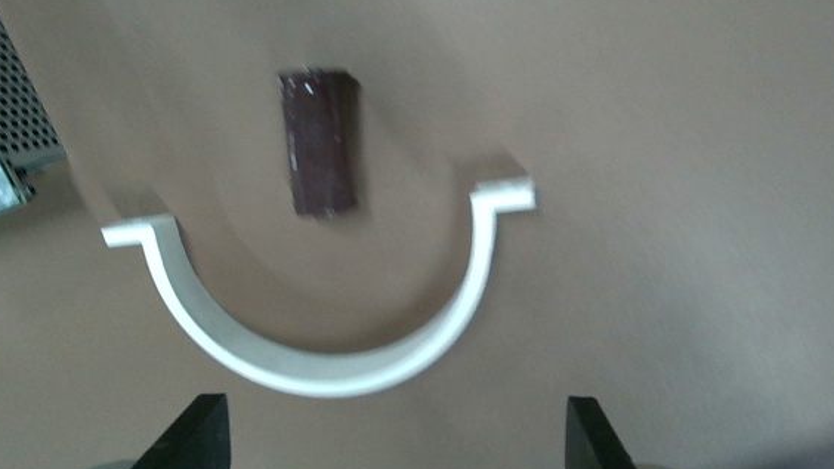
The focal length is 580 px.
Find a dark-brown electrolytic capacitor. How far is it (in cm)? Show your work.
Pixel: (318, 96)
Endpoints: (319, 70), (319, 216)
Size in pixels = 216 − 70 = 146 px
Real size ≈ 6.2 cm
Distance = focal length × real size / size in pixels = 580 × 6.2 / 146 = 24.6 cm
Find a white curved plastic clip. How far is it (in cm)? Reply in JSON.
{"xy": [283, 367], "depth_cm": 27.9}
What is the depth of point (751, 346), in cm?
26.6
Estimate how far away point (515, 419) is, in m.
0.290
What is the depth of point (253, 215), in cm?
28.0
